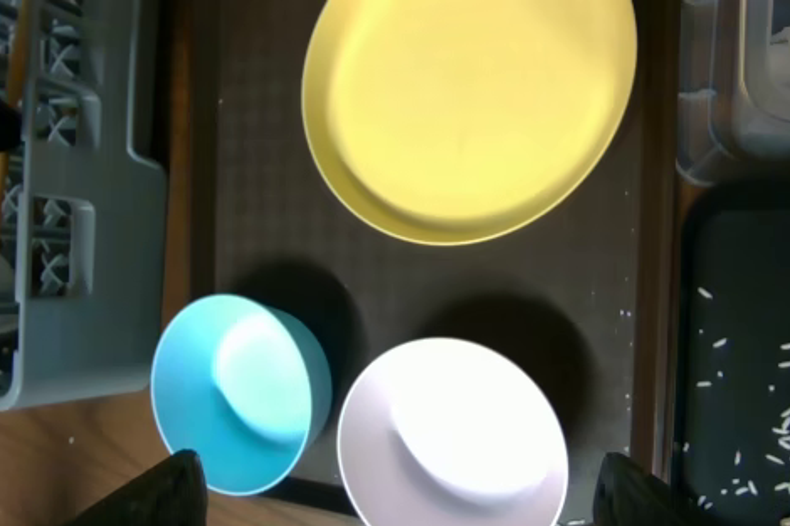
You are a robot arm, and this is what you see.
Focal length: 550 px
Vertical misalignment, gripper frame, to the yellow plate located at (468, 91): how much and which way? [cm] Answer in JSON. Positive means down.
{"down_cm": -5.1}

Does reaching the black tray located at (774, 276) mean moving the hand left or right? Answer in JSON.
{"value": "right"}

Does the direction the gripper faces take it within 5 cm of the brown tray located at (550, 293)? Answer in JSON.
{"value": false}

Is the yellow plate left or right of the gripper, and by how much? [cm] Answer in JSON. Use signs: + is right.
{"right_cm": 4.1}

How far into the scene is the light blue bowl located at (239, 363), counting from the camera? [cm] Answer in JSON.
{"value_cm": 37.4}

